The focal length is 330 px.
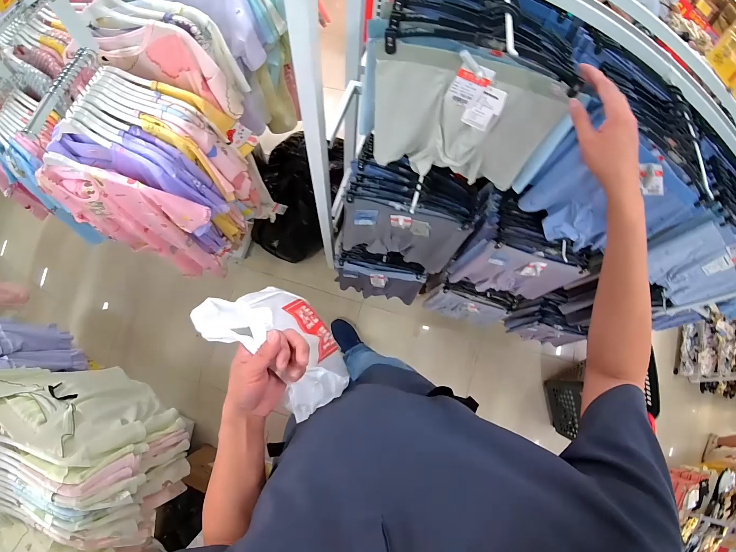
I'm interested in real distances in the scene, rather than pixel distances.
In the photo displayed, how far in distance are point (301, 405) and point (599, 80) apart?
543mm

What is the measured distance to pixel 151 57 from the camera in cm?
43.3

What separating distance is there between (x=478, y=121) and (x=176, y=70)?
0.575 meters

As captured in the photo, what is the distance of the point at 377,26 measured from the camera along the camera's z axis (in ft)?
1.109

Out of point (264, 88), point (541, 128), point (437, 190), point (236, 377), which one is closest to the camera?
point (236, 377)

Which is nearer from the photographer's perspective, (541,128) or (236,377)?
(236,377)

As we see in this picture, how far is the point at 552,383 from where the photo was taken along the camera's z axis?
1352 millimetres

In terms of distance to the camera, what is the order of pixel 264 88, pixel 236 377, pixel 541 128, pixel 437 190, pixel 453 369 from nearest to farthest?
pixel 236 377, pixel 541 128, pixel 437 190, pixel 264 88, pixel 453 369

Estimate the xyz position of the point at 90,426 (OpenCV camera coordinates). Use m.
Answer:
(-0.618, 0.345, 0.479)

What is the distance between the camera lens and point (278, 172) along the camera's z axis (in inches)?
56.01

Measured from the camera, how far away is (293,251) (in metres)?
1.421

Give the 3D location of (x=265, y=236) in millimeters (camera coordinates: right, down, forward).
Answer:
(-460, -176, 1422)

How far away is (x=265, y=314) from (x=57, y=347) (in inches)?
44.16

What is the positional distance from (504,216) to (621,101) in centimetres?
47.0

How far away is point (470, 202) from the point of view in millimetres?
669

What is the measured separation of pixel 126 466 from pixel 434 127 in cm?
91.0

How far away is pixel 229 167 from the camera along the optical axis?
0.677 meters

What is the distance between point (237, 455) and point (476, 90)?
1.881 feet

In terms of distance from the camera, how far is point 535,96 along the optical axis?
0.364 m

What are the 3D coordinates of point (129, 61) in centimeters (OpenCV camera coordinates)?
(-50.9, -47.0, 45.3)

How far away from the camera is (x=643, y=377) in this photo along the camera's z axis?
0.266 meters

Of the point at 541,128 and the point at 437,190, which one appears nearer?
the point at 541,128

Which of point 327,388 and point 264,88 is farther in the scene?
point 264,88
